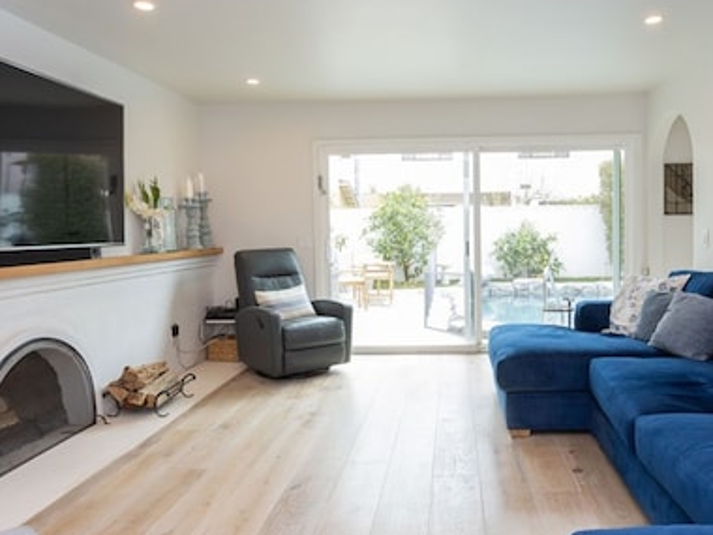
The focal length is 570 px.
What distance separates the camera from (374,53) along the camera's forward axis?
3738 mm

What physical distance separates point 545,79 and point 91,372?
3841 mm

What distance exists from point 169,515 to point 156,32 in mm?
2619

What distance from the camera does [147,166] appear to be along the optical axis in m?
4.54

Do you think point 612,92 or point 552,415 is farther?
point 612,92

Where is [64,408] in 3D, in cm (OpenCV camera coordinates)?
(-172, 84, 364)

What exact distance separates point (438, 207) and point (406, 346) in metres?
1.35

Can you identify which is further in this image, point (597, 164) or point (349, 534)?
point (597, 164)

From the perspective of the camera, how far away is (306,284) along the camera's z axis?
543cm

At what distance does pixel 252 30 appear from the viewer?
3363 mm

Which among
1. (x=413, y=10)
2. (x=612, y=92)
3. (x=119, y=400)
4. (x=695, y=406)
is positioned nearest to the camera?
(x=695, y=406)

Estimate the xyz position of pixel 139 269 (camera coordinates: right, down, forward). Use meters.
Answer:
(-1.49, 0.01, 4.17)

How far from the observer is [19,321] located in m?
3.06

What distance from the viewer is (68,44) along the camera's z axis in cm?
364

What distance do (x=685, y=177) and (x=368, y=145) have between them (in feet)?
9.56

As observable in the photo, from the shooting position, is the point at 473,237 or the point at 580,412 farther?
the point at 473,237

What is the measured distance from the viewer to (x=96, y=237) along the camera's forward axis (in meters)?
3.56

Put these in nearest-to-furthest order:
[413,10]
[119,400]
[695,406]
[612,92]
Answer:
[695,406] → [413,10] → [119,400] → [612,92]

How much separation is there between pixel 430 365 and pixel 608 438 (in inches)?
88.1

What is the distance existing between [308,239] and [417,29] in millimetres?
2559

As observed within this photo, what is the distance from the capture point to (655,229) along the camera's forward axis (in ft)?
15.8

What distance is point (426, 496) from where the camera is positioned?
253 cm

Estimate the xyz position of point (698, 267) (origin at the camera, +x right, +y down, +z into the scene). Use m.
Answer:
(2.51, 0.00, 3.91)
